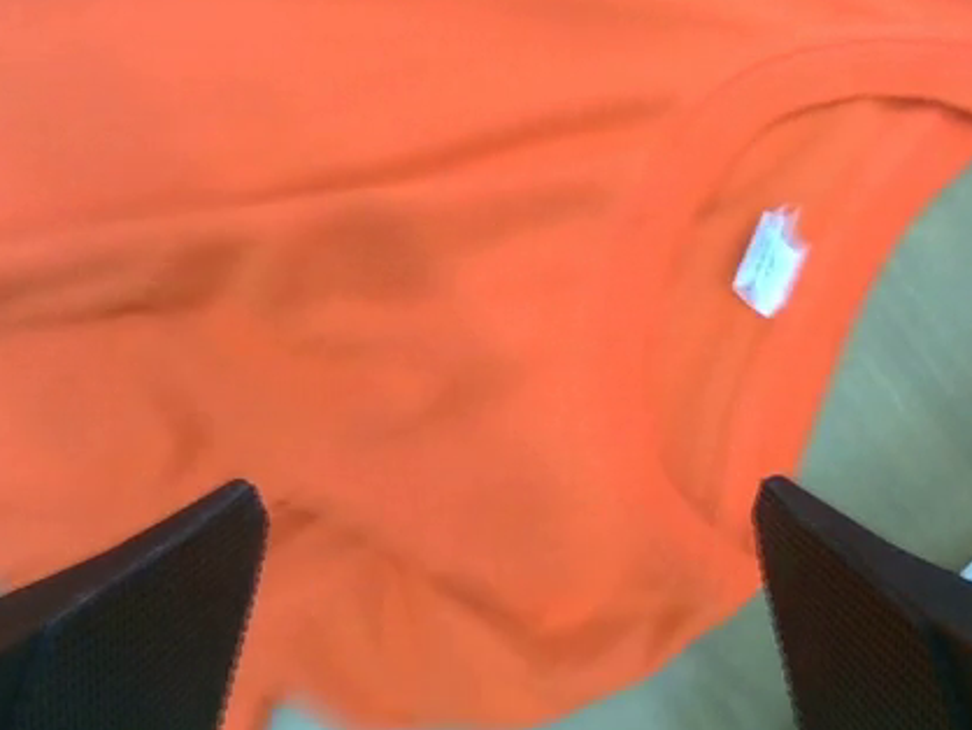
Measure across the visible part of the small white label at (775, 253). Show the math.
Actual span ≈ 3.5 cm
Opposite edges: (752, 308), (793, 212)
Apparent span = √((793 − 752)² + (308 − 212)²) = 104 px
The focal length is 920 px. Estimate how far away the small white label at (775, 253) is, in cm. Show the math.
Depth = focal length × actual span / apparent span = 920 × 3.5 / 104 = 31.0 cm
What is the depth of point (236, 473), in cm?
28.1
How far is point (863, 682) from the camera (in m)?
0.101
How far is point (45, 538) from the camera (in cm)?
27.4
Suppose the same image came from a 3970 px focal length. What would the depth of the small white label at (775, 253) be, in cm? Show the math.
Depth = focal length × actual span / apparent span = 3970 × 3.5 / 104 = 133.6 cm
